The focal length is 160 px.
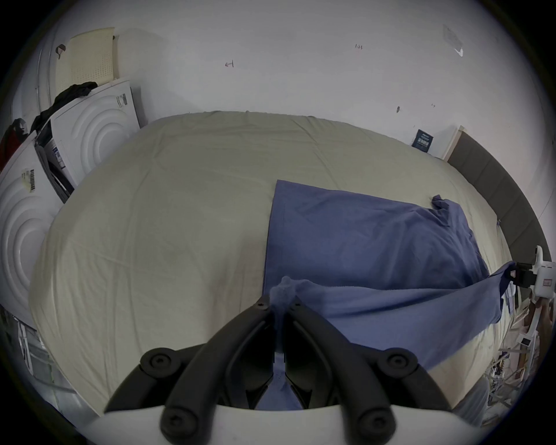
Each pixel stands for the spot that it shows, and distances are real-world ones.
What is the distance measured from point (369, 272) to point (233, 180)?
0.289 m

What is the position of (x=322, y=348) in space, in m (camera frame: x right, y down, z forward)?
(0.018, 0.051, 0.053)

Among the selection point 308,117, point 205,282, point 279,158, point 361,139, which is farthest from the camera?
point 308,117

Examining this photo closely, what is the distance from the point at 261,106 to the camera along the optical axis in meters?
0.770

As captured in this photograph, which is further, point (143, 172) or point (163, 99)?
point (163, 99)

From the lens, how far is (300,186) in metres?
0.310

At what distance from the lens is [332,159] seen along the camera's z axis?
0.407 metres

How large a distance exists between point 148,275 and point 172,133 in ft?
1.829

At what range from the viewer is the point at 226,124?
21.04 inches

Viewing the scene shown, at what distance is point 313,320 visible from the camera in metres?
0.073

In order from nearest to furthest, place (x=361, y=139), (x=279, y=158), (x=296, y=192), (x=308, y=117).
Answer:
(x=296, y=192), (x=279, y=158), (x=361, y=139), (x=308, y=117)

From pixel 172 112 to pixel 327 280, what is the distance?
121.0 centimetres

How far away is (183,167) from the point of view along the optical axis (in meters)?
0.336

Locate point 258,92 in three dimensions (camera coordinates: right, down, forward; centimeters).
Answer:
(-10.6, -70.2, 70.9)

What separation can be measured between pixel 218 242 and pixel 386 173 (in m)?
0.480

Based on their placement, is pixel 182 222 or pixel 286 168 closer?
pixel 182 222

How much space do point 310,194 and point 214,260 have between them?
0.652ft

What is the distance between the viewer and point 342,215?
27.1 cm

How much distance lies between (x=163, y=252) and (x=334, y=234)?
261mm

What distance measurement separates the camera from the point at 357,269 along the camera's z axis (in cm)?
21.1

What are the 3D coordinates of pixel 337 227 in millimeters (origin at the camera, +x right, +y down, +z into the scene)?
(95, 8, 252)

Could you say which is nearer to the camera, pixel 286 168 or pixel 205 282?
pixel 205 282

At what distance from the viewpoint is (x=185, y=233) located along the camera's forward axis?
0.228 meters
